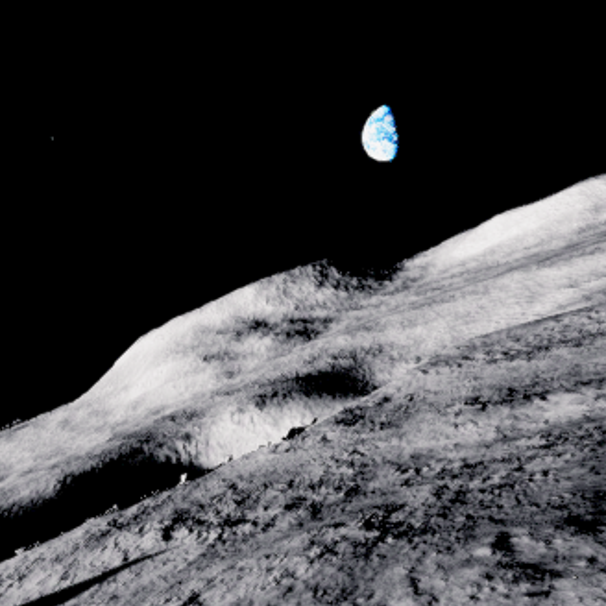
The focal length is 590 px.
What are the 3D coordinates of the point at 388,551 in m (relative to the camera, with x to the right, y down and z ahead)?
(2.01, 6.42, 15.66)

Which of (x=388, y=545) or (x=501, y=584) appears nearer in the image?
(x=501, y=584)

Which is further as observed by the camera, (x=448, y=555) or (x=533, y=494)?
(x=533, y=494)

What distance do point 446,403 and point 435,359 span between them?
25904 mm

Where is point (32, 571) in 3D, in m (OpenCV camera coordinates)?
(-18.83, 18.88, 37.72)

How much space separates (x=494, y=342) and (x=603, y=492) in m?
57.4

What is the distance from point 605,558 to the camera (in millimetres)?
10603

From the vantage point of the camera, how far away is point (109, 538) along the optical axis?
133 ft

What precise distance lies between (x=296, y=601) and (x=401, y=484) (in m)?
15.7

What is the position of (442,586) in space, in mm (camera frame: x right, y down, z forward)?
(2447, 5343, 11608)

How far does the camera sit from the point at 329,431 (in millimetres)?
54168

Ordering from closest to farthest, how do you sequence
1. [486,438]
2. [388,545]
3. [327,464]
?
[388,545] < [486,438] < [327,464]

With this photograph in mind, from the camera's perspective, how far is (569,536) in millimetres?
12311

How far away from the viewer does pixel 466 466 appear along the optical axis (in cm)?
2757

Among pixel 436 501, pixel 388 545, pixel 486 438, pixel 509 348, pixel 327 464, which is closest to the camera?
pixel 388 545

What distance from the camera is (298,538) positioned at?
22533 mm

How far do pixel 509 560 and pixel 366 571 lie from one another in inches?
145

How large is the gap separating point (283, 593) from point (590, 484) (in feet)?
26.1

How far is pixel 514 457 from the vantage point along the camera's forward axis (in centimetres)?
2551

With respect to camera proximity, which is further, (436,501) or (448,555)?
(436,501)

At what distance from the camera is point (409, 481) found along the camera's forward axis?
94.9ft

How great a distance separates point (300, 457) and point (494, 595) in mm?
38251

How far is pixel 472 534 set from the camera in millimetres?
14682
